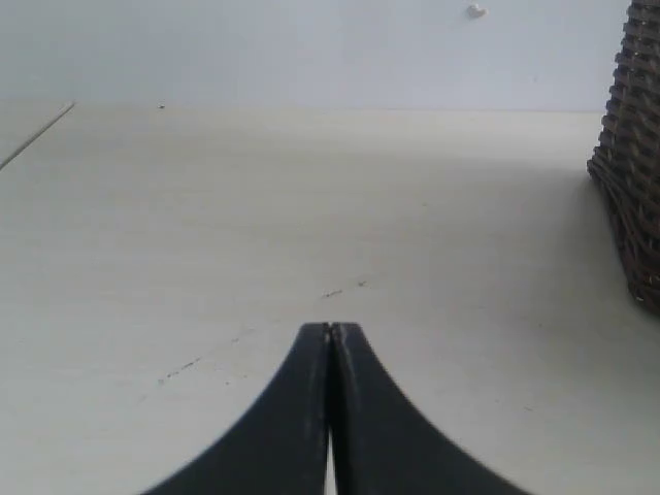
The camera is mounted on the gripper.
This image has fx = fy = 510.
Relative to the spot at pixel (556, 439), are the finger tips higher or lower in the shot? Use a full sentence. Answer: In the shot, the finger tips appear higher than the spot at pixel (556, 439).
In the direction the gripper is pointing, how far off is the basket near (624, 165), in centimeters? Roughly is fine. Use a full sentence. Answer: In the gripper's forward direction, the gap from the tips to the basket near (624, 165) measures 35 centimeters.
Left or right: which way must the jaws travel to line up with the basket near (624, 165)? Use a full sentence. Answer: To line up with the basket near (624, 165), the gripper must shift right.
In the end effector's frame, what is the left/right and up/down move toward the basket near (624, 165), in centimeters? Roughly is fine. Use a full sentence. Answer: Aligning the claw with the basket near (624, 165) in the gripper frame takes 26 centimeters right and 4 centimeters down.
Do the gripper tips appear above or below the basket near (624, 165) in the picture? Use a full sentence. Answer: The gripper tips appear below the basket near (624, 165) in the picture.
